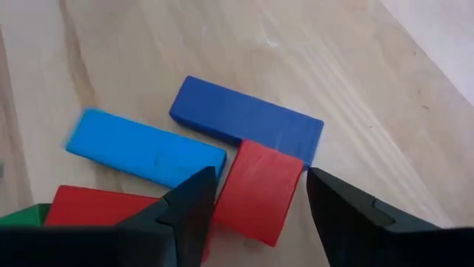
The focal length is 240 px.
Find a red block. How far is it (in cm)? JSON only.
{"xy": [252, 206], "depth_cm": 9.6}
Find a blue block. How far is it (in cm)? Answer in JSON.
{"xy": [142, 150], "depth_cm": 10.9}
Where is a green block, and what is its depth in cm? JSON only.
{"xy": [30, 217], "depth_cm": 10.4}
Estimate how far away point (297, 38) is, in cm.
13.8
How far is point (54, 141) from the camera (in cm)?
12.8
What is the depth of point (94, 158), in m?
0.108
